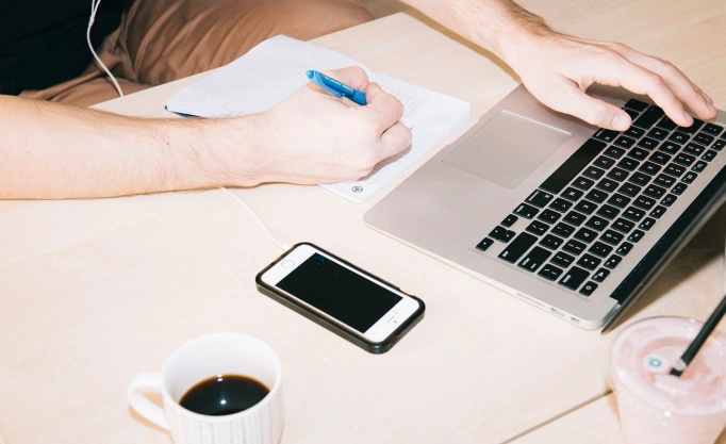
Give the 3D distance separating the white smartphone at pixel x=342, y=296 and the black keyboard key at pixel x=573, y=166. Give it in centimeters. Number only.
25.9

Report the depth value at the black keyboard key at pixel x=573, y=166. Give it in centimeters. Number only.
108.1

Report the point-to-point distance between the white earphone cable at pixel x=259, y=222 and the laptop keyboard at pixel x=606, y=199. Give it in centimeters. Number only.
30.9

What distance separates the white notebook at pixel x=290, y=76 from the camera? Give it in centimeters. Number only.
124.6

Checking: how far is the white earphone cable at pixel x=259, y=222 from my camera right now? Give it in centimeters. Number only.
106.8

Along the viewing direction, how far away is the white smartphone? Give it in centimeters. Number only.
97.9

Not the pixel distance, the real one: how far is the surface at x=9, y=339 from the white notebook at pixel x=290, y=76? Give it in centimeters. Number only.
42.9

